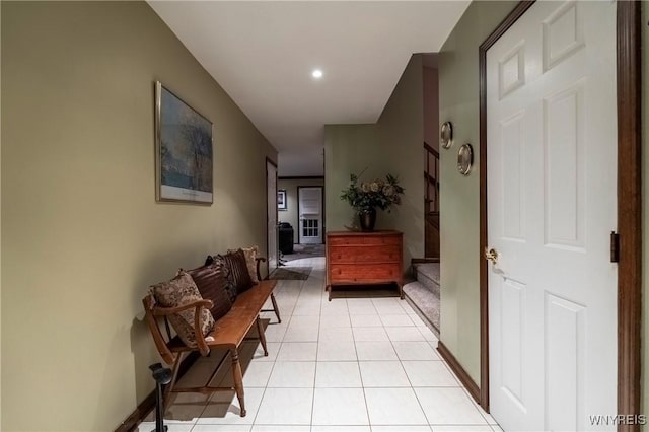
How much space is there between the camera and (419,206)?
4520 mm

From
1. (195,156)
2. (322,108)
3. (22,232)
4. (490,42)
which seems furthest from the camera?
(322,108)

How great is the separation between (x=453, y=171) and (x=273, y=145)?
14.4 feet

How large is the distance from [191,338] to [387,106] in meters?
4.36

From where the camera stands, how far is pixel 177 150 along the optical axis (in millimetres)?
2078

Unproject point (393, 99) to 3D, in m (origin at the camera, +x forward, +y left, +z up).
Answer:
(4.74, -1.16, 1.94)

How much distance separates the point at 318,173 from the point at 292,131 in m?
5.16

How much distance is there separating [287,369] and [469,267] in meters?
1.51

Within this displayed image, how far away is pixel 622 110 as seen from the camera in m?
0.86

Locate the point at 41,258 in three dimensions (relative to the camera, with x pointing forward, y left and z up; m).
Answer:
(1.10, 1.09, -0.16)

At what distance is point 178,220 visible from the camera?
2.13m

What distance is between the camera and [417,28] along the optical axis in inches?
81.3

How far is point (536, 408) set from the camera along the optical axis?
1269 mm

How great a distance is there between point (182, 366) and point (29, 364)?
1.23 m

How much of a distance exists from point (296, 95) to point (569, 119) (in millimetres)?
2725

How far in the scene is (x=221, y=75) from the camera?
2740 mm

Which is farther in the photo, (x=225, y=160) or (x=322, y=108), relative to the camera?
(x=322, y=108)

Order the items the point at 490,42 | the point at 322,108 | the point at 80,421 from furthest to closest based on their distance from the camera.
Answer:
the point at 322,108 → the point at 490,42 → the point at 80,421

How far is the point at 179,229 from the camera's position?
2152 mm

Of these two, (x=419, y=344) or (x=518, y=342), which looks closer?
(x=518, y=342)

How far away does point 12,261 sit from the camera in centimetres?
101

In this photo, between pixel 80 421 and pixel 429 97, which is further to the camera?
pixel 429 97

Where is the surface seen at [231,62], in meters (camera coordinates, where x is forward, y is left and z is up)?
(2.49, 0.81, 1.35)
